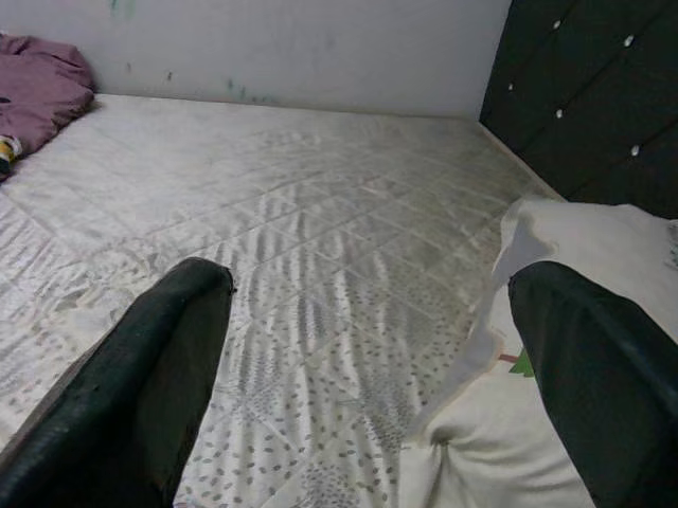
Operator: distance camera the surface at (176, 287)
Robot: Approx. 77 mm.
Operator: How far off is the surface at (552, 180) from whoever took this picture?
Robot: Approx. 1079 mm.
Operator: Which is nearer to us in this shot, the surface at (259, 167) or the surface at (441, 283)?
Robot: The surface at (441, 283).
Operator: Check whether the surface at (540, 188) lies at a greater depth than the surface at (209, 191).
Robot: Yes.
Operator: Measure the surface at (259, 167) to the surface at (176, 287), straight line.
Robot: Approx. 965 mm.
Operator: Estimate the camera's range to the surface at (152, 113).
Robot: Approx. 1223 mm.
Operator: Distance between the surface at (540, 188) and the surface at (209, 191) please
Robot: Approx. 799 mm.
